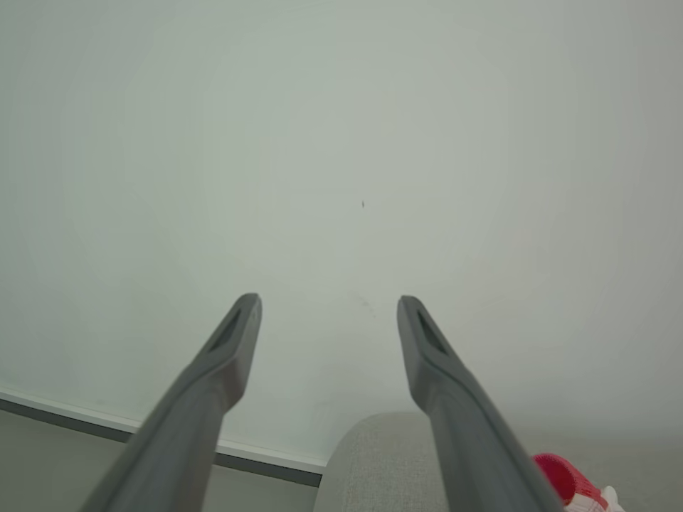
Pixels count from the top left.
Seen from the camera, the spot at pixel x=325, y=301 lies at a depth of 579 millimetres.
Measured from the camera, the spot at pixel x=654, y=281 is 485 millimetres away.
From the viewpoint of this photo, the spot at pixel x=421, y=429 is 428 millimetres away.
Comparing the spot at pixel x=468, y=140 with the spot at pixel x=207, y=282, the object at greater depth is the spot at pixel x=207, y=282.
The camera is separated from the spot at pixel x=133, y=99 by 539 millimetres.
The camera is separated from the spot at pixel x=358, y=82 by 486 millimetres.
